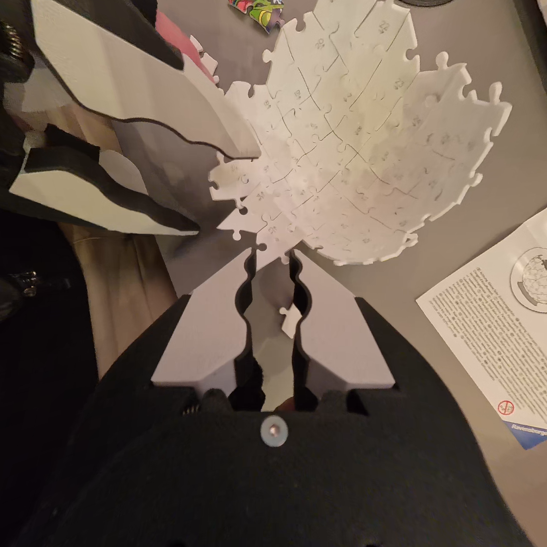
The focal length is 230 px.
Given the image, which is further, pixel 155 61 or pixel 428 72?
pixel 428 72

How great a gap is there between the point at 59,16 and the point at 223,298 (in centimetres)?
10.0

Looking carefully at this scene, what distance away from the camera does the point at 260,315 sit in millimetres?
185

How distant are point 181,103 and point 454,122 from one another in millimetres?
127

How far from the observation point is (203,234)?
0.607ft

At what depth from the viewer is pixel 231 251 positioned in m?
0.18

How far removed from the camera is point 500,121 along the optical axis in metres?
0.10

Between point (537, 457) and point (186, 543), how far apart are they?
0.943 ft

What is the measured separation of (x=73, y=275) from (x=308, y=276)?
18.5 centimetres

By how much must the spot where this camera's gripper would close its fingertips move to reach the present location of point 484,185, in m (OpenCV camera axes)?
(0.166, -0.054, 0.028)

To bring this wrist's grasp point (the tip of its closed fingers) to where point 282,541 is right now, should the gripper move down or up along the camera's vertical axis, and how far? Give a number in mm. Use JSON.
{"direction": "down", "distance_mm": 57}

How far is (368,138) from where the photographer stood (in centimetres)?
14.3

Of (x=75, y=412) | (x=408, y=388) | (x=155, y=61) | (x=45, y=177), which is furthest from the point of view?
(x=75, y=412)

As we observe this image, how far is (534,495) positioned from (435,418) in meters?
0.26

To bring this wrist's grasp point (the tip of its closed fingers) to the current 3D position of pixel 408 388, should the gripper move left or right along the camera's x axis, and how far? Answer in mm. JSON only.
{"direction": "right", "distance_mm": 36}

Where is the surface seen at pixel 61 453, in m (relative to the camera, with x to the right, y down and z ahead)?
(-0.152, 0.129, 0.165)

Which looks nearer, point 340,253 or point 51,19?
point 51,19

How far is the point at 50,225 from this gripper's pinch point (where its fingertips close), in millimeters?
173

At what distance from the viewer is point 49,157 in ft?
0.34

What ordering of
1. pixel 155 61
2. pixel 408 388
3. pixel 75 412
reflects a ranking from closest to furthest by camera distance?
pixel 408 388
pixel 155 61
pixel 75 412

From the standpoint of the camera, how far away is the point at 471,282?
0.18 metres

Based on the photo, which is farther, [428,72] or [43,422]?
[43,422]

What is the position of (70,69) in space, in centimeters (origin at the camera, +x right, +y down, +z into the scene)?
(-6.9, -6.9, 7.8)

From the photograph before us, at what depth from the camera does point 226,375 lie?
0.221 feet

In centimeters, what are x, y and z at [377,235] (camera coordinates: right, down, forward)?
(6.0, -2.2, 13.3)

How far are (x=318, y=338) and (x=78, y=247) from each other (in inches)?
8.18

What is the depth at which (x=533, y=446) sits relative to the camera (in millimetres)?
183
